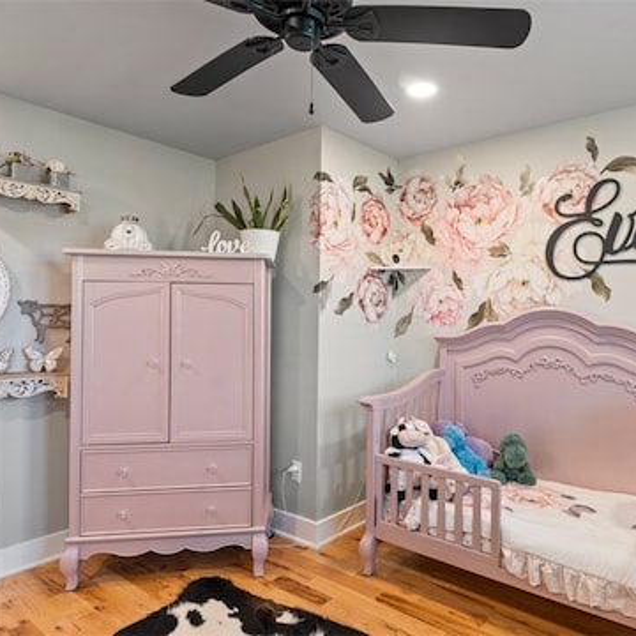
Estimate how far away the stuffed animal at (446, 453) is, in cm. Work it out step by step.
Edge pixels: (433, 435), (458, 471)
Physical size ≈ 22.1 cm
Size in the image = sqrt((458 - 433)^2 + (471 - 435)^2) = 44 px
Focal length ≈ 490 px
Distance = focal length * physical size / size in the image = 490 * 22.1 / 44 = 246.1 cm
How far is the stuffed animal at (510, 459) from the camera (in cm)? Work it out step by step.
Edge pixels: (513, 433), (513, 483)
Physical size ≈ 25.3 cm
Size in the image = 483 - 433 = 50 px
Distance = focal length * physical size / size in the image = 490 * 25.3 / 50 = 247.9 cm
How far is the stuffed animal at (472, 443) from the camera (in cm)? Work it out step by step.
Edge pixels: (435, 420), (495, 456)
Physical size ≈ 37.2 cm
Size in the image = sqrt((495 - 435)^2 + (456 - 420)^2) = 70 px
Distance = focal length * physical size / size in the image = 490 * 37.2 / 70 = 260.4 cm
